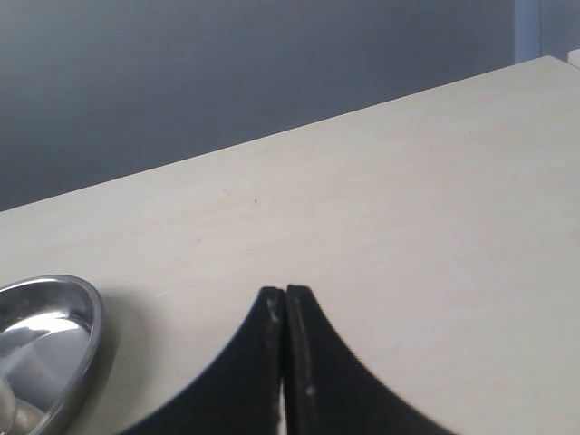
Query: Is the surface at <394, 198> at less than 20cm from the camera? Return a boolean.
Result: False
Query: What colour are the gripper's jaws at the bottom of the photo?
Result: Black
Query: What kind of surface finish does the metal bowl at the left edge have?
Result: Smooth and shiny
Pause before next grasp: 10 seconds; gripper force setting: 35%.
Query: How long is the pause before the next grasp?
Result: The pause before the next grasp is 10 seconds.
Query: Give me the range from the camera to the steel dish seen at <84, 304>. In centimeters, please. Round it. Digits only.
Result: 38
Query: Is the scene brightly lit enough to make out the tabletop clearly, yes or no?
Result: Yes
